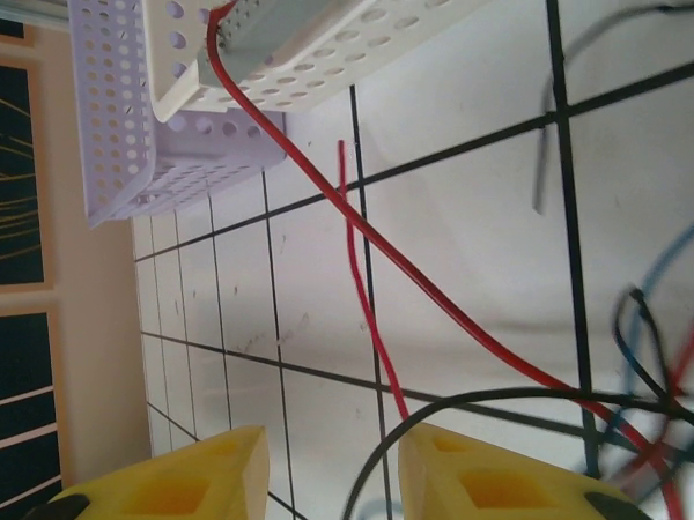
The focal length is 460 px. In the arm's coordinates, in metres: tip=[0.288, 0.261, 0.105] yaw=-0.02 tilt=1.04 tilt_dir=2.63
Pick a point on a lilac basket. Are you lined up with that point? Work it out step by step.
Lilac basket: at (174, 157)
Where the gripper would land if lowered vertically: (576, 375)
Error right in the image ~ -0.161 m
Error up in the image ~ 0.092 m
Image right, in the arm's axes = (cos(yaw), sin(yaw)) = (cos(-0.02), sin(-0.02)) = (1.000, -0.020)
Image up, in the arm's axes = (-sin(yaw), cos(yaw)) = (0.020, 1.000)
Move = error right * image right + error up * image up = -0.161 * (1.000, -0.020) + 0.092 * (0.020, 1.000) = (-0.159, 0.095) m
Target = tip + move = (0.288, 0.261) + (-0.159, 0.095) = (0.129, 0.356) m
Distance to move = sqrt((-0.159)**2 + 0.095**2) = 0.185 m
Lined up (within 0.02 m)? 0.185 >= 0.02, so no
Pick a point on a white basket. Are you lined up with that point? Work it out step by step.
White basket: at (368, 31)
Where the gripper would land if lowered vertically: (576, 375)
Error right in the image ~ -0.052 m
Error up in the image ~ 0.119 m
Image right, in the arm's axes = (cos(yaw), sin(yaw)) = (cos(-0.02), sin(-0.02)) = (1.000, -0.020)
Image up, in the arm's axes = (-sin(yaw), cos(yaw)) = (0.020, 1.000)
Move = error right * image right + error up * image up = -0.052 * (1.000, -0.020) + 0.119 * (0.020, 1.000) = (-0.050, 0.120) m
Target = tip + move = (0.288, 0.261) + (-0.050, 0.120) = (0.238, 0.381) m
Distance to move = sqrt((-0.050)**2 + 0.120**2) = 0.130 m
Lined up (within 0.02 m)? 0.130 >= 0.02, so no
